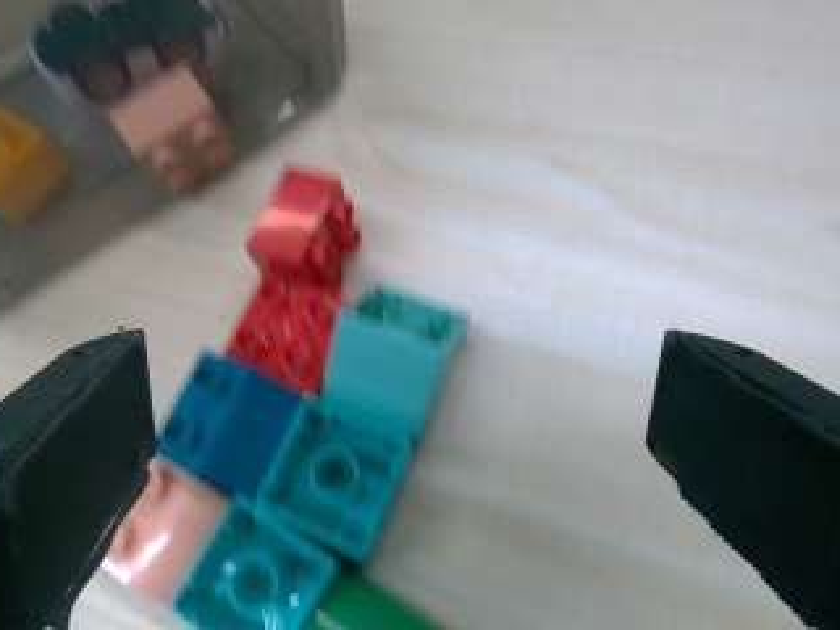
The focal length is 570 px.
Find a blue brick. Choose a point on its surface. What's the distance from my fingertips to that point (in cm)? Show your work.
Where the fingertips would meet: pixel (395, 358), depth ≈ 11.2 cm
Blue brick: pixel (229, 418), depth ≈ 15.4 cm
Ahead = object depth - fingertip depth = 15.4 - 11.2 = 4.2 cm
Right of the fingertips ≈ -4.1 cm
Down from the fingertips ≈ 1.9 cm
Total distance = √(ahead² + right² + down²) = √(4.2² + (-4.1)² + 1.9²) = 6.2 cm
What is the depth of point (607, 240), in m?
0.187
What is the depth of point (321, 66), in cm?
22.2
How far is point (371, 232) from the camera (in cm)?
20.3
